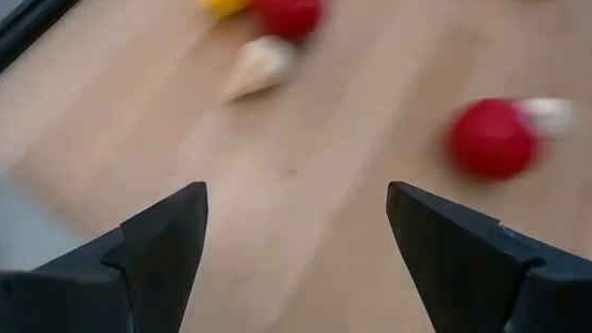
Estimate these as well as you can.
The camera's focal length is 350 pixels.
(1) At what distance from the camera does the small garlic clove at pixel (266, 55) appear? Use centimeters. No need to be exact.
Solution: about 29 cm
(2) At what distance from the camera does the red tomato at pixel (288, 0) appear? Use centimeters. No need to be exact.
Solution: about 28 cm
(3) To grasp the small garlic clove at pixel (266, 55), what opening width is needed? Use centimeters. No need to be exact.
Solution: about 4 cm
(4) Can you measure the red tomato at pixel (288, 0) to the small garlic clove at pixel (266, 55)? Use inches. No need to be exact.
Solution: about 2 in
